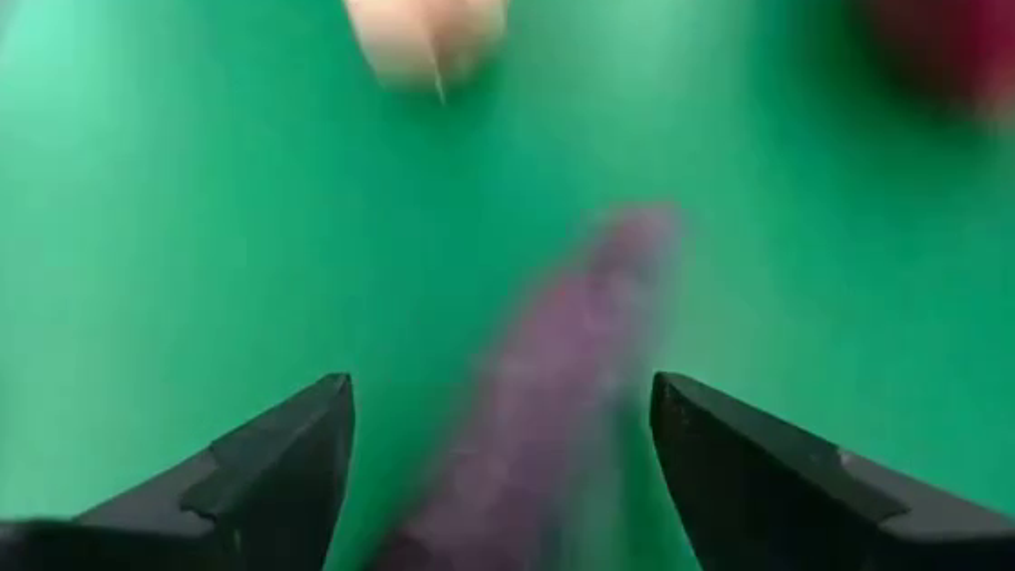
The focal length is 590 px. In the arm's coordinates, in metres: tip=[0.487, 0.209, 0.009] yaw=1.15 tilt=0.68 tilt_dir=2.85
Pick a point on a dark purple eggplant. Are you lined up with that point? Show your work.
Dark purple eggplant: pixel (531, 428)
Where the gripper would land if lowered straight down: (504, 411)
Error right in the image: about 0.006 m
Error up in the image: about -0.003 m
Image right, in the arm's axes = (cos(yaw), sin(yaw)) = (cos(1.15), sin(1.15)) = (0.408, 0.913)
Image up, in the arm's axes = (-sin(yaw), cos(yaw)) = (-0.913, 0.408)
Move = error right * image right + error up * image up = 0.006 * (0.408, 0.913) + (-0.003) * (-0.913, 0.408) = (0.005, 0.004) m
Goal = tip + move = (0.487, 0.209) + (0.005, 0.004) = (0.492, 0.213) m
Length of the move = sqrt(0.005^2 + 0.004^2) = 0.006 m
Lined up (within 0.02 m)? 0.006 < 0.02, so yes
